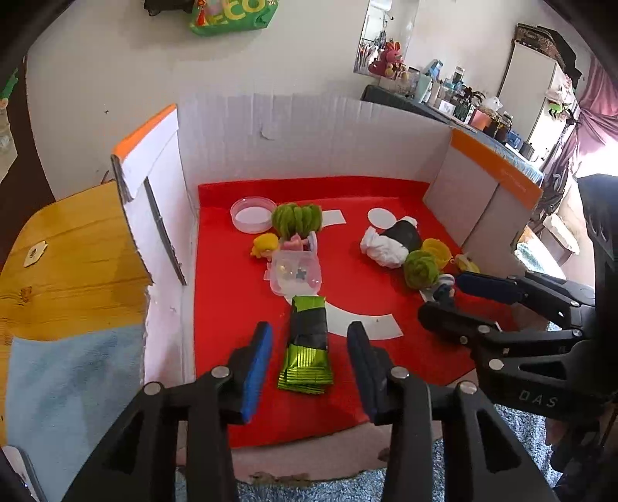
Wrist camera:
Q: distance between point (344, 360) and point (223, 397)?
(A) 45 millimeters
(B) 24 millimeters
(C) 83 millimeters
C
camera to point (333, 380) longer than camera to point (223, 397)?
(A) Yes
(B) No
A
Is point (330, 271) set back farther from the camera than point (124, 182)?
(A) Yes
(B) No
A
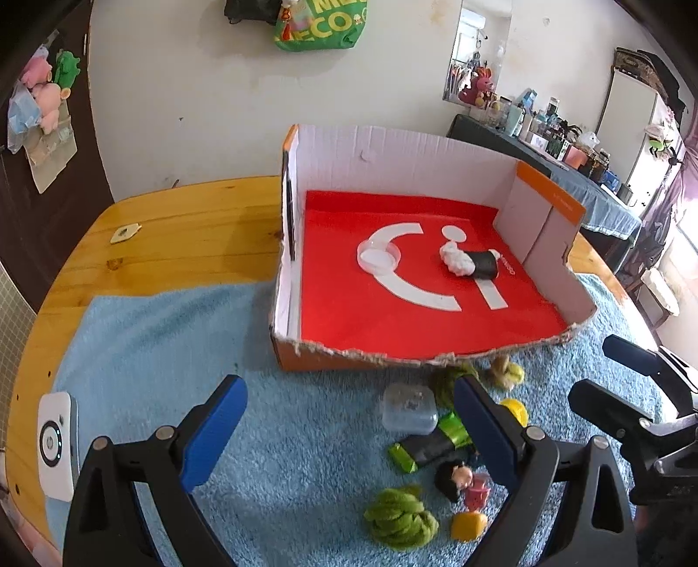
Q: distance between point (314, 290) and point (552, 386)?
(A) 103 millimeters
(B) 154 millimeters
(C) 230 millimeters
C
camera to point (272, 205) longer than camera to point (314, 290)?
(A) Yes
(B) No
A
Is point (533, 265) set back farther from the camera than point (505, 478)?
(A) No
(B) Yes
B
